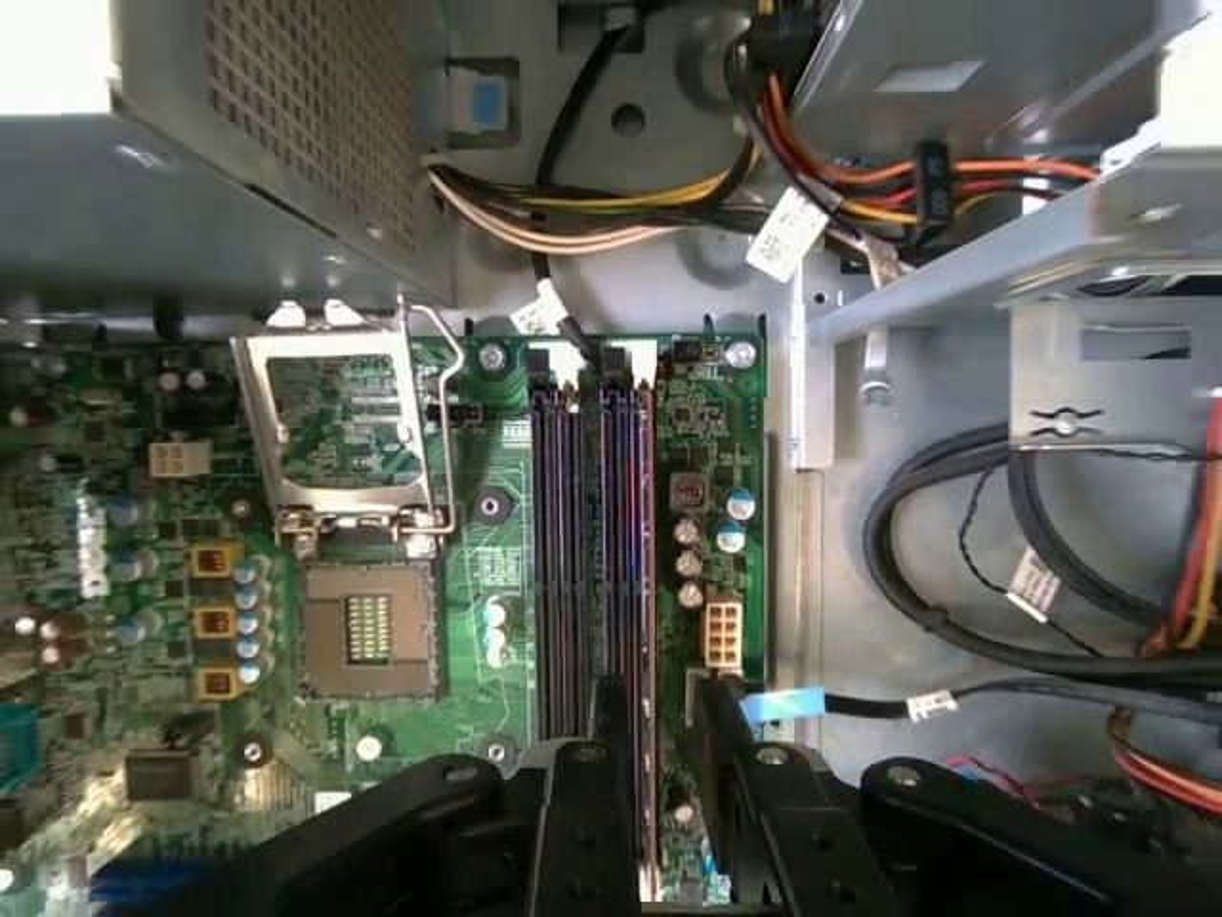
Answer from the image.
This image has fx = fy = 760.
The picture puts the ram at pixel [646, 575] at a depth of 0.212 metres.
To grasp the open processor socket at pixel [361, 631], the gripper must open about 0.039 metres.
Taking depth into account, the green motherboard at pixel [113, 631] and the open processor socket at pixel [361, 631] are 0.077 metres apart.
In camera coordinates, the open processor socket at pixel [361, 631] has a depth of 0.225 metres.
